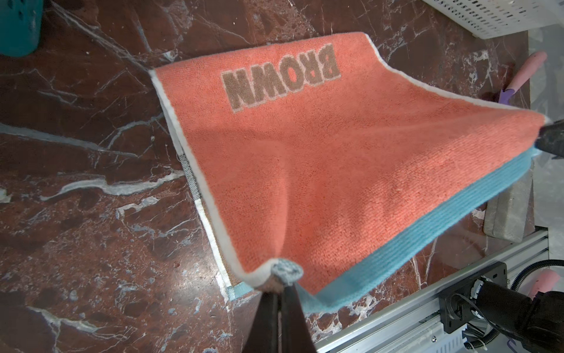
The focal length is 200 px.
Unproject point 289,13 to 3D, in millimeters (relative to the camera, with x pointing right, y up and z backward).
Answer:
(11, 186, -243)

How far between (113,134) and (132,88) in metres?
0.04

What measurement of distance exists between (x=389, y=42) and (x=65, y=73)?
390 mm

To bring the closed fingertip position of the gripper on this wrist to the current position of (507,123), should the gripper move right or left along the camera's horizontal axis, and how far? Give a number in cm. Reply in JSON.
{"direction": "right", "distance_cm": 16.2}

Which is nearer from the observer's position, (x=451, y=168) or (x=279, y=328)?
(x=279, y=328)

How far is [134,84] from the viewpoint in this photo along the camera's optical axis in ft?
0.62

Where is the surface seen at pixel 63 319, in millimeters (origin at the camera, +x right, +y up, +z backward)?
(-192, -119, -175)

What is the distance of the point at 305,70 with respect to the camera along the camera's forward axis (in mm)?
234

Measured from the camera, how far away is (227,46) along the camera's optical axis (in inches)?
8.58

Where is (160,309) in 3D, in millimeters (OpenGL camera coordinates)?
(-122, -127, -201)

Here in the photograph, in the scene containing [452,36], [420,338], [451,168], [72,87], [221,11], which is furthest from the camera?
[452,36]

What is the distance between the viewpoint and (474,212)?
38.7 cm

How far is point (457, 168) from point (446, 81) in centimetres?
32.3

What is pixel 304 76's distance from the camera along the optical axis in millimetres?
234

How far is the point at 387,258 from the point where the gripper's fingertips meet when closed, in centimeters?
6.0

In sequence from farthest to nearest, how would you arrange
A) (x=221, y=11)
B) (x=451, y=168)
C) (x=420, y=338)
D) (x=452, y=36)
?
(x=452, y=36) > (x=420, y=338) > (x=221, y=11) > (x=451, y=168)

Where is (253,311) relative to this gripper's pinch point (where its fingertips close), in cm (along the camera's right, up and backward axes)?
(-3.2, -9.9, -14.1)

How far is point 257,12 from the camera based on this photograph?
0.23 meters

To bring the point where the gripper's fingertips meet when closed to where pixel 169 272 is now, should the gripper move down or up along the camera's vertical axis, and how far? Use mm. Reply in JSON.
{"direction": "down", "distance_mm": 41}

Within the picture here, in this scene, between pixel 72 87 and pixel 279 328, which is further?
pixel 72 87

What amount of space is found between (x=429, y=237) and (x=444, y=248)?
335 millimetres

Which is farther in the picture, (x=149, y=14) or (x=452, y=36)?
(x=452, y=36)

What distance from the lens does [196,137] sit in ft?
0.62

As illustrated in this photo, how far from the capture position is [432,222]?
0.376 ft

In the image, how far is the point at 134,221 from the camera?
19.1 cm

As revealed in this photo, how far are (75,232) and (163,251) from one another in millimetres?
73

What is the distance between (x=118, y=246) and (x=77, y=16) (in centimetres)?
19.5
